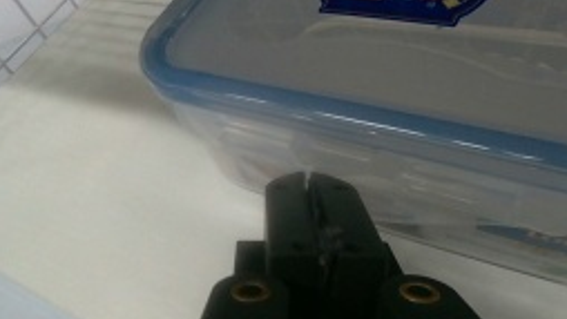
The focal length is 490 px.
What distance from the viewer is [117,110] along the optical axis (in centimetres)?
19.0

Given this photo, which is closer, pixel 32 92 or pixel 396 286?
pixel 396 286

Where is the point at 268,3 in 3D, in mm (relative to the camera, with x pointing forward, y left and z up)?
(113, 3, 35)

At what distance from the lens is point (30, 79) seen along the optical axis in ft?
0.72

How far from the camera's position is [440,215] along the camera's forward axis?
9.3 centimetres

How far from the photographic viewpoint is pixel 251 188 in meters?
0.15

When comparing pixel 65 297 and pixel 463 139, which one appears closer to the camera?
pixel 463 139

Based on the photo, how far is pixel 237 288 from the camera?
0.237 ft

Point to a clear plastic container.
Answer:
(476,94)

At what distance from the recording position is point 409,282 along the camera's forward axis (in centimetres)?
7.6

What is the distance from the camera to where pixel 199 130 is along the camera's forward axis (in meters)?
0.11

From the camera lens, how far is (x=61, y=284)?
145 mm

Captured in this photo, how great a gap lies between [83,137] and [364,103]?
13.6 cm

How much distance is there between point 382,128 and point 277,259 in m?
0.03

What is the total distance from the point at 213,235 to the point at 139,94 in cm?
7.8

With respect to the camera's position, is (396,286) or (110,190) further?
(110,190)

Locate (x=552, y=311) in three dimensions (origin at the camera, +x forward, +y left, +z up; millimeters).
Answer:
(109, -60, -34)

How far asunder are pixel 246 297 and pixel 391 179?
0.04 meters
